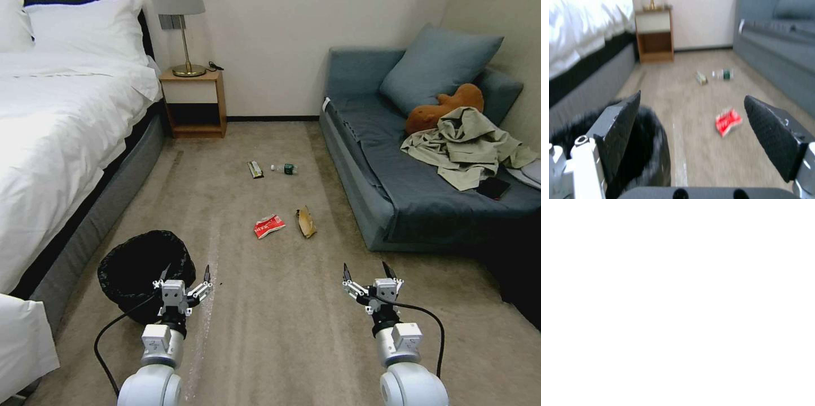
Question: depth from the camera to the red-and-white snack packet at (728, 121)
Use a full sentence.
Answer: From the lens, the red-and-white snack packet at (728, 121) is about 72.2 centimetres away.

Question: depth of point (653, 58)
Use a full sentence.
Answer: From the lens, point (653, 58) is about 161.1 centimetres away.

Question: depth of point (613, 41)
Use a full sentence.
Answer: From the lens, point (613, 41) is about 109.5 centimetres away.

